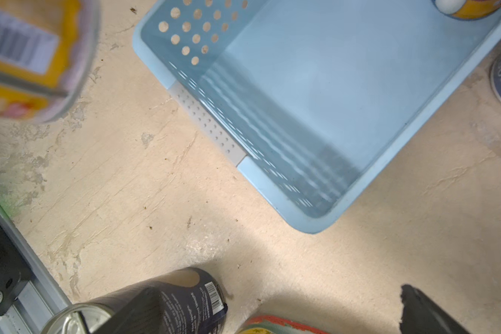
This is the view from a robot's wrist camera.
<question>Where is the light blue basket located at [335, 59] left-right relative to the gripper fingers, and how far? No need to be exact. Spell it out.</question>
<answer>Right by two inches.</answer>
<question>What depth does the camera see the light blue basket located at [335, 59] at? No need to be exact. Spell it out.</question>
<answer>Ten inches.</answer>
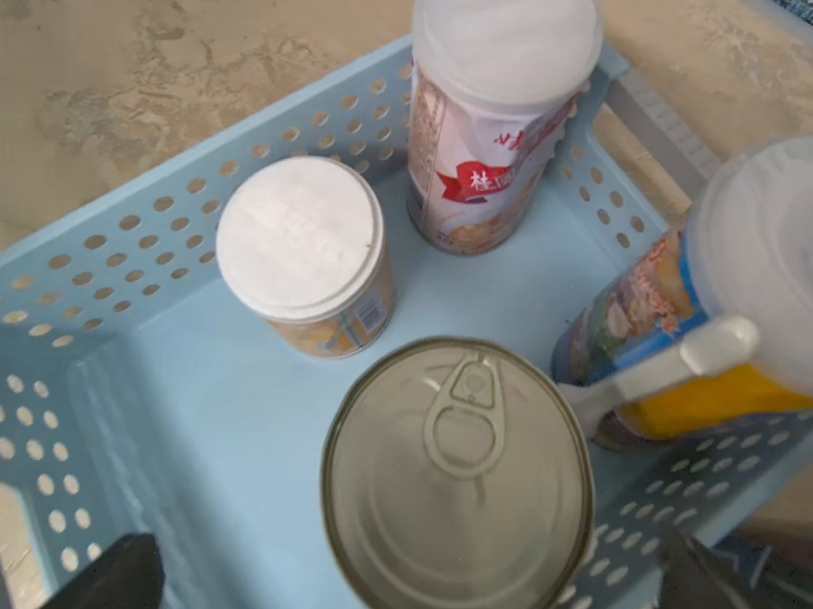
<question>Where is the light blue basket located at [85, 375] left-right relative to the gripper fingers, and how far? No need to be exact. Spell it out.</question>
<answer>Left by six inches.</answer>
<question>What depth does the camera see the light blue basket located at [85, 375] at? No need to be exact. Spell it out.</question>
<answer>Ten inches.</answer>
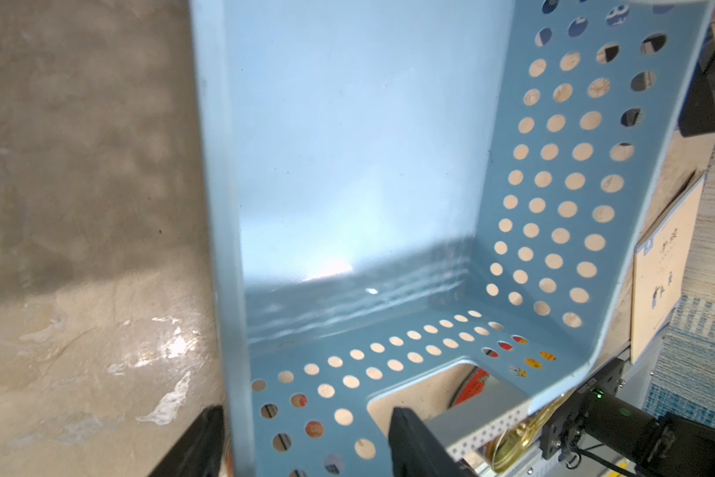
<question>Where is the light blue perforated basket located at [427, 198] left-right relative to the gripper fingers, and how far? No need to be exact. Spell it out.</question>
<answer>Right by three inches.</answer>
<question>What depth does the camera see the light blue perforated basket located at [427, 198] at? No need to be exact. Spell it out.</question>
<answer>Seven inches.</answer>
